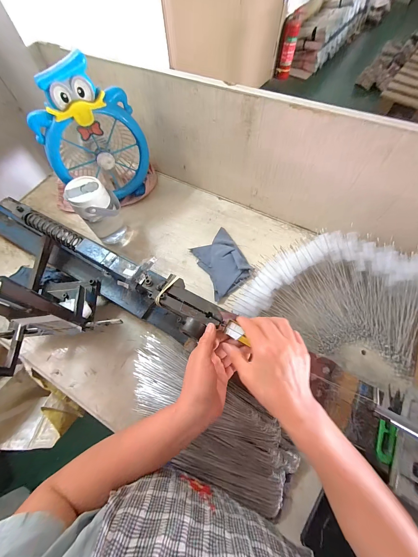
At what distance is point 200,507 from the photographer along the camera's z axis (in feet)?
0.789

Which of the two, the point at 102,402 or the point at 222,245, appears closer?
the point at 102,402

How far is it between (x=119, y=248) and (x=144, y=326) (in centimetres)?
23.3

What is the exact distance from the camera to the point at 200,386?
0.914 feet

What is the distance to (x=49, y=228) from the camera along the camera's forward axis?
0.430 metres

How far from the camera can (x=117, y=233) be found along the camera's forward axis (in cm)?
61.5

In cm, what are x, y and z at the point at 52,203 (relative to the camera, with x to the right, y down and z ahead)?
(-49.1, -23.6, 69.8)

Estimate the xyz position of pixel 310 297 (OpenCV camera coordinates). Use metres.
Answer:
(0.221, 0.041, 0.483)

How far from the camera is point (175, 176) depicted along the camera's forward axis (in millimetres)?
694

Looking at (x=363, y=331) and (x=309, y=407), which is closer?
(x=309, y=407)

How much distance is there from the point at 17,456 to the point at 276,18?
355.5cm

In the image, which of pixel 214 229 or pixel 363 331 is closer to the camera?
pixel 363 331

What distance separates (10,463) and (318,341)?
5.066 feet

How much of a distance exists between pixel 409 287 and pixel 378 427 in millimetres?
281

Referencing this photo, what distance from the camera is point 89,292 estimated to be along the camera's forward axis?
467 millimetres

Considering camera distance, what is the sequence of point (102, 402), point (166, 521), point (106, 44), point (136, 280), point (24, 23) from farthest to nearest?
point (106, 44) → point (24, 23) → point (102, 402) → point (136, 280) → point (166, 521)

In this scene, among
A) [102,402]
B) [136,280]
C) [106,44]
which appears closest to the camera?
[136,280]

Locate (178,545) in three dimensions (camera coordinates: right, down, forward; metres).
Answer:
(-0.027, 0.236, 0.197)

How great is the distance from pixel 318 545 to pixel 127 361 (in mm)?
429

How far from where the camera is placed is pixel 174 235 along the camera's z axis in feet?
2.001

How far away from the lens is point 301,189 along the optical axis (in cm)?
51.5

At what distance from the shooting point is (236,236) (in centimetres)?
59.7

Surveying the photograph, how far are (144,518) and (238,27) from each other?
2.455 metres
